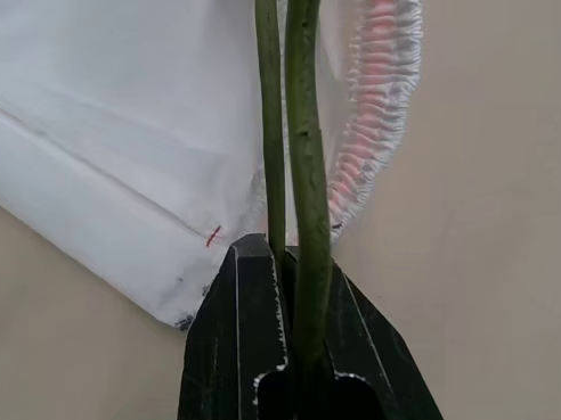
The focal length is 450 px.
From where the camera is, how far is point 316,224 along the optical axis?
6.4 cm

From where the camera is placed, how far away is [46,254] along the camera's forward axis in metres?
0.145

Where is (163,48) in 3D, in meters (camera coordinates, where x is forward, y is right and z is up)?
(0.166, -0.043, 0.060)

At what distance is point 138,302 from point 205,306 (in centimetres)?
8.8

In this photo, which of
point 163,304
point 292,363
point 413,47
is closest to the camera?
point 292,363

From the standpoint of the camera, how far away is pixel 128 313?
14.8 centimetres

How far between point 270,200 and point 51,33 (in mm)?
119

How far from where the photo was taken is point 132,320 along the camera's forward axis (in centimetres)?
14.8

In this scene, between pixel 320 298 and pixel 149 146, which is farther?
pixel 149 146

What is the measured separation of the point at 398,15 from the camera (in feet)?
0.345

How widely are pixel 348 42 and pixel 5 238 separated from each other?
123 millimetres

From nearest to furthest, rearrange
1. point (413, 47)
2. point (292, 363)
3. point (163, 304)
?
point (292, 363) < point (413, 47) < point (163, 304)

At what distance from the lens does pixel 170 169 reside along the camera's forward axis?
15.6 centimetres

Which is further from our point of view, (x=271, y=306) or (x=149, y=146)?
(x=149, y=146)

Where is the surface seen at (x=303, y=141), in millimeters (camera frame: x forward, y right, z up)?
(62, 3, 9)

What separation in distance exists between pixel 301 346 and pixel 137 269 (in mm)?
97

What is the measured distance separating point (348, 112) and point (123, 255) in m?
0.085

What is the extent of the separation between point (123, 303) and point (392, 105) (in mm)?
105

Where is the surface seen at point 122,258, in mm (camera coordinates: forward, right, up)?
(145, -52, -16)

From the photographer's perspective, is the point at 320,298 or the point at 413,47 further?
the point at 413,47

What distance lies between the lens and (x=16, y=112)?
5.77 inches

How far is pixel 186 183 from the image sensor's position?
0.512 ft

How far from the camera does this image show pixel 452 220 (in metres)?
0.188
